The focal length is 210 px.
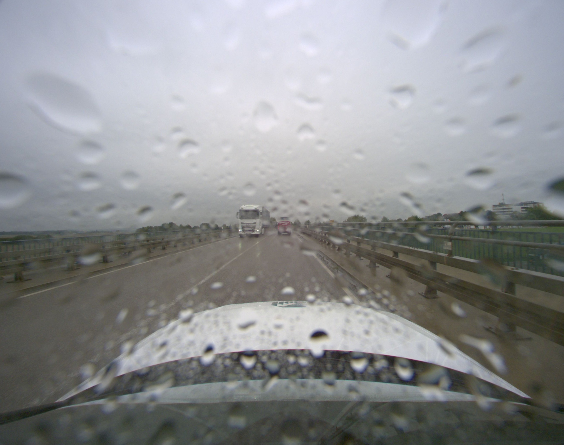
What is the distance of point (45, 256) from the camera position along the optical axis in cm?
601

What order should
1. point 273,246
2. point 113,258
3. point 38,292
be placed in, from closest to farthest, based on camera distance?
point 38,292, point 113,258, point 273,246

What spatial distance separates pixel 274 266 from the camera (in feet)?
23.4

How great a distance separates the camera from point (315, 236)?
61.2 feet

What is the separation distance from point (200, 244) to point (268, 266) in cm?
1006

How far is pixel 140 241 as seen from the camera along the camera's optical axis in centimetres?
1160

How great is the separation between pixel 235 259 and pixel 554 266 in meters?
8.79

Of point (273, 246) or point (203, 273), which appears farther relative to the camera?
point (273, 246)

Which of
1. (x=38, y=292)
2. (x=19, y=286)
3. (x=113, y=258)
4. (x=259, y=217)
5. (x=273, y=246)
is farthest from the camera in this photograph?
(x=259, y=217)

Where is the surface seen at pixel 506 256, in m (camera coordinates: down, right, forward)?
(0.83, 5.27, 5.05)

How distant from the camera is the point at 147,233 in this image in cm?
1224

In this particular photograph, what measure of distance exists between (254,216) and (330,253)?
16.7 m

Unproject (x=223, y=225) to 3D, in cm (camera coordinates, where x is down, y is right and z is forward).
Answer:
(49, -700, 2349)

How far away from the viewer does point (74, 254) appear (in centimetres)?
687

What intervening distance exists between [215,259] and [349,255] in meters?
5.62

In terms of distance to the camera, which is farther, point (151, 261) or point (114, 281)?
point (151, 261)

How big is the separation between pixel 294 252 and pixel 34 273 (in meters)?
9.02

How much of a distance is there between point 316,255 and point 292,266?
2.81 meters

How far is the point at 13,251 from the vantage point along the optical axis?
621 cm

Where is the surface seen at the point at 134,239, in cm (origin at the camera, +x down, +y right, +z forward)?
(86, -714, 994)

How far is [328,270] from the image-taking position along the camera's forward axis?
6.48 metres

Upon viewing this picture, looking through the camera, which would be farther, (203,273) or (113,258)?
(113,258)

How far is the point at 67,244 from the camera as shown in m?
7.75
